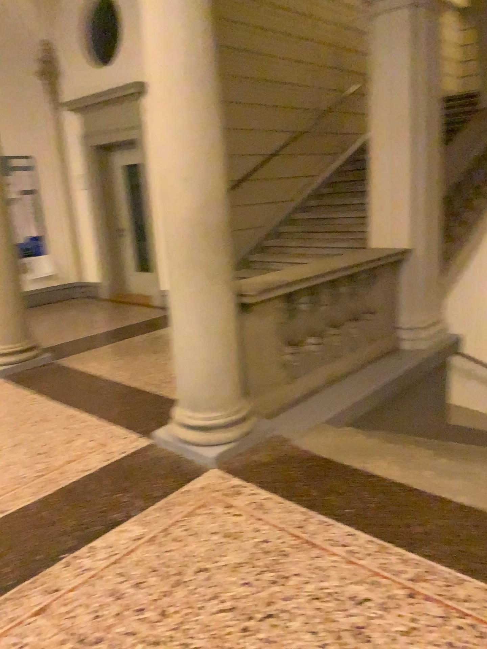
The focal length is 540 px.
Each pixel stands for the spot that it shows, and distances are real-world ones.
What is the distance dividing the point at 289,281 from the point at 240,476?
4.61 ft

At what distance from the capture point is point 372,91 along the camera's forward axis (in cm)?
448

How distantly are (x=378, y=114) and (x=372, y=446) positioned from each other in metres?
2.86

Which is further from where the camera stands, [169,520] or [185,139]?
[185,139]

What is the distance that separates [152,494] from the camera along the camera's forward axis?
2697mm

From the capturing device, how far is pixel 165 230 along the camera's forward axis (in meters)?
2.83

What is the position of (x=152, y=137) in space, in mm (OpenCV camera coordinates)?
(-455, -911, 2713)

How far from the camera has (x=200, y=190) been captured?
9.22 ft

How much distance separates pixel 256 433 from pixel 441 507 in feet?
3.85

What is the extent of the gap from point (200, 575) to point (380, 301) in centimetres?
317

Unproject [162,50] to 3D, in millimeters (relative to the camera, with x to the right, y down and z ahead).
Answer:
(-391, -1303, 2627)

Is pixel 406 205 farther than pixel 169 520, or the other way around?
pixel 406 205

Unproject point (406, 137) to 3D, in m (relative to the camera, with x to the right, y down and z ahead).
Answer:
(1.35, -1.49, 4.43)

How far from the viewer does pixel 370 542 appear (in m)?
2.23

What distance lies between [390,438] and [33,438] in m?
2.23

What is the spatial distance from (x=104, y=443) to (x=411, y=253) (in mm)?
2999

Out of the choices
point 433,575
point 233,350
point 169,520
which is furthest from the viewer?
point 233,350

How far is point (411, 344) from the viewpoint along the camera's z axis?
482 cm

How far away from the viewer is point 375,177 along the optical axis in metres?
4.60

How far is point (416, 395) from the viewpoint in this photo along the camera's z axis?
493 centimetres

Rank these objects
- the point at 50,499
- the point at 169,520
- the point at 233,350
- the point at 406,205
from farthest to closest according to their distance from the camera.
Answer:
the point at 406,205, the point at 233,350, the point at 50,499, the point at 169,520

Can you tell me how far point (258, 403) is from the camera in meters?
3.47

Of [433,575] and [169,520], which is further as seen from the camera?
[169,520]
